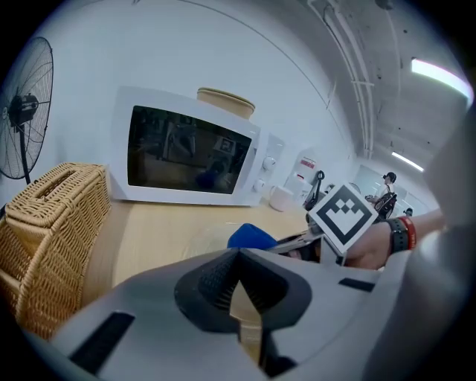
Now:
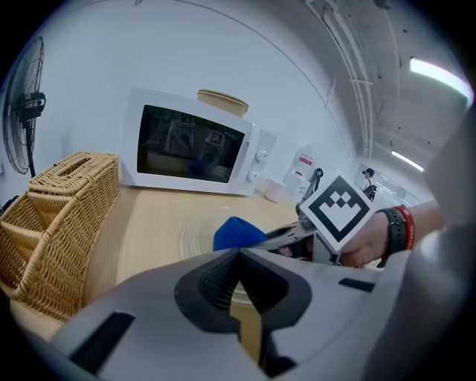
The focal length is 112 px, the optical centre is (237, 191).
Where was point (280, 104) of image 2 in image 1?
[281, 106]
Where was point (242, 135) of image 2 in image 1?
[249, 140]
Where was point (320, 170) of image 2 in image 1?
[321, 172]
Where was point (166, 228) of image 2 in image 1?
[164, 253]
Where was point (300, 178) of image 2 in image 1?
[302, 182]
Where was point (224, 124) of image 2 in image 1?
[229, 128]
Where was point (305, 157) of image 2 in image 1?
[307, 160]
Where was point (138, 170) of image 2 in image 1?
[129, 183]
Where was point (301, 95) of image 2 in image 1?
[303, 97]
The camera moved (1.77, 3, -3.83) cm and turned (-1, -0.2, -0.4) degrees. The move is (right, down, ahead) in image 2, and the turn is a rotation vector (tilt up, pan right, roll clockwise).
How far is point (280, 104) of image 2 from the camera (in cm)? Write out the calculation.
Match in image 1: (281, 106)
Lens distortion: too large to triangulate
Estimated depth ≈ 102.9 cm
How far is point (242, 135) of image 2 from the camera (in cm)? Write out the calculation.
Match in image 1: (249, 140)
Lens distortion: small
Without the rotation = (249, 140) rotated by (1, 0.2, 0.4) degrees = (250, 138)
Parallax in x = 250 − 242 = 8 px, too small to triangulate
Estimated depth ≈ 31.1 cm
